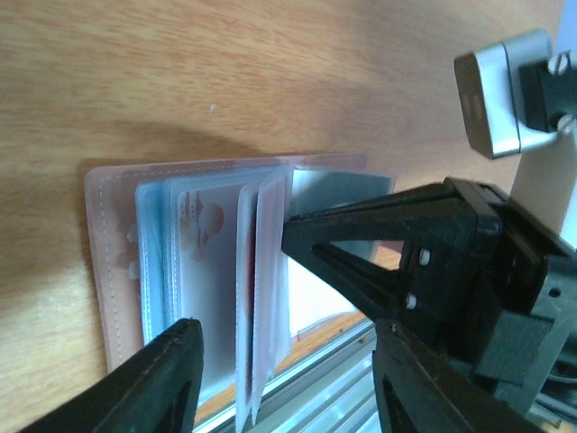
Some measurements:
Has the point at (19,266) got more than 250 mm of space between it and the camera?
Nope
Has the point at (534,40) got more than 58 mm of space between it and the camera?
Yep
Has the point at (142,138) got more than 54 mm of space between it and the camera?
Yep
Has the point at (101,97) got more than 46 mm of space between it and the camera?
Yep
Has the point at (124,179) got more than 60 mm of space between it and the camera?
Yep
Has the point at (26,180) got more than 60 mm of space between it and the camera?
Yep
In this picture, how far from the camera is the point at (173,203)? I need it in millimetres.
117 mm
